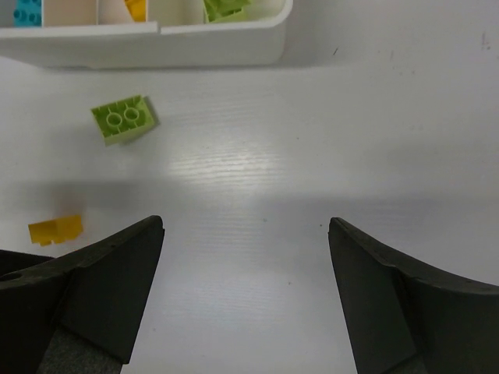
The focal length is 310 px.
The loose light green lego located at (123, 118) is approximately 37 millimeters in width.
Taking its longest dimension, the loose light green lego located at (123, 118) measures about 52 millimeters.
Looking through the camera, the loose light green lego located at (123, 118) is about 288 millimeters away.
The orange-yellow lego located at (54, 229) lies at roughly 286 millimeters from the camera.
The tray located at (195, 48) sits 228 millimeters from the camera.
